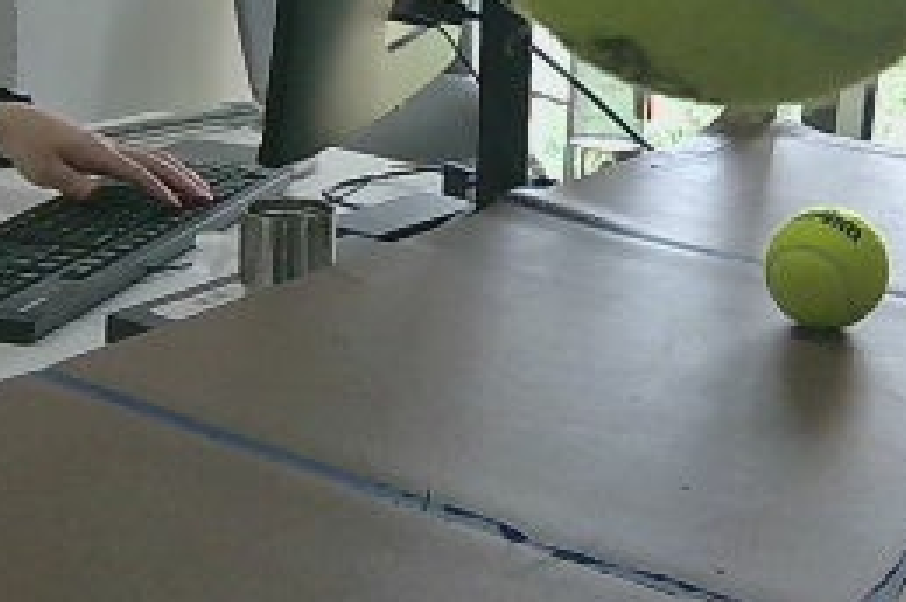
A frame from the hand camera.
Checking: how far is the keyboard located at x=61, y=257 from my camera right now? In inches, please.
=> approximately 46.9 in
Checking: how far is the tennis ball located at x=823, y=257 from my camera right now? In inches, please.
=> approximately 34.0 in
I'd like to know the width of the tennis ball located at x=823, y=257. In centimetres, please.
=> approximately 6.5 cm
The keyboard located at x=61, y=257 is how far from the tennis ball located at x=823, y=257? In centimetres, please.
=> approximately 60.9 cm
